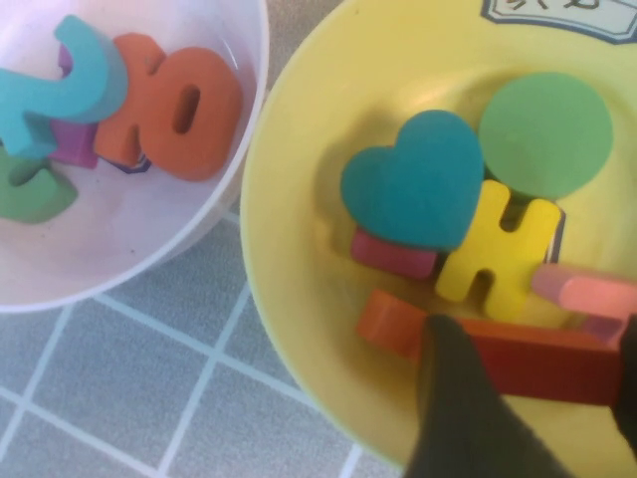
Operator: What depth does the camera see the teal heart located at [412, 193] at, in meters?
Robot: around 0.151 meters
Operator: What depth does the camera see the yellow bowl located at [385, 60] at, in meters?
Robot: around 0.157 meters
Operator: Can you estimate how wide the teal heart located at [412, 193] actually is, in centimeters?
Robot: around 3.3 centimeters
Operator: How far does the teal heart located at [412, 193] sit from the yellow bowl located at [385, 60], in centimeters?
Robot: around 3.6 centimeters
